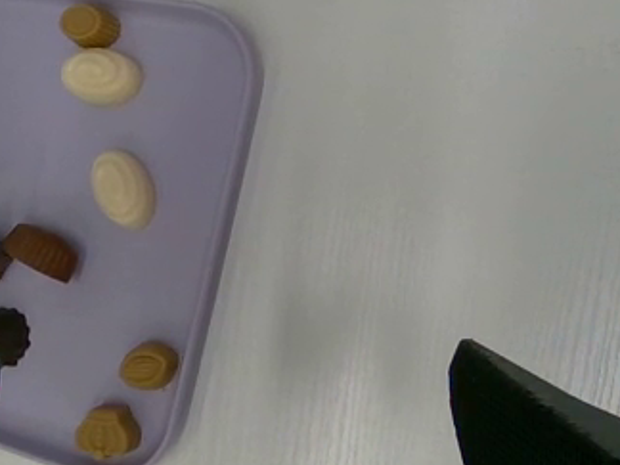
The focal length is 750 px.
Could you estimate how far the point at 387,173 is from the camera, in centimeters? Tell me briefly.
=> In camera coordinates, the point at 387,173 has a depth of 32.5cm.
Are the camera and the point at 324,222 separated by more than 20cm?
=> Yes.
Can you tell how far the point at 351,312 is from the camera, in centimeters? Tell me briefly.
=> The distance from the camera to the point at 351,312 is 32.3cm.
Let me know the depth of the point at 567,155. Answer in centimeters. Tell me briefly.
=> Measured from the camera, the point at 567,155 is 31.3cm away.
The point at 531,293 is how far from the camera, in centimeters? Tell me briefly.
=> The point at 531,293 is at a depth of 31.1cm.
